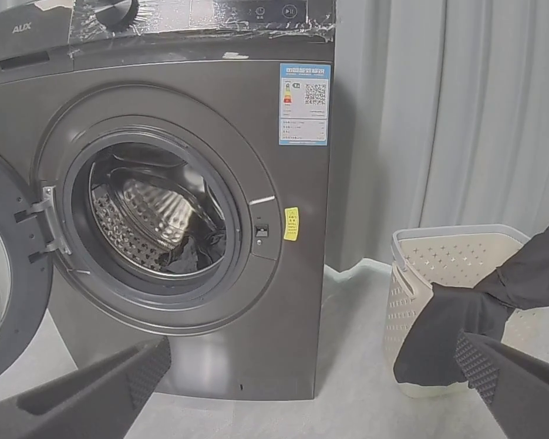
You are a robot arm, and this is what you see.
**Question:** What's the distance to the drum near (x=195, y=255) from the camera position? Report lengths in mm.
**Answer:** Around 693 mm.

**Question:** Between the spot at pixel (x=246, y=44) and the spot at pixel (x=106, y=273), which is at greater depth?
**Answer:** The spot at pixel (x=106, y=273).

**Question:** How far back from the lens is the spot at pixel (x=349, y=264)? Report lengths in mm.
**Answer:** Around 1148 mm.

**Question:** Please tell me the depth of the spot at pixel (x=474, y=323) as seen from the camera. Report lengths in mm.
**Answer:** Around 478 mm.

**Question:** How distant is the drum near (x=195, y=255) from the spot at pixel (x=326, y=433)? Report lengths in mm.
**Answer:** Around 497 mm.

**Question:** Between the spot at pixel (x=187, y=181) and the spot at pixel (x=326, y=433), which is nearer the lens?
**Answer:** The spot at pixel (x=326, y=433).

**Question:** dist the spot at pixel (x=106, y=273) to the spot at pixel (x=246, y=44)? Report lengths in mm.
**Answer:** Around 472 mm.

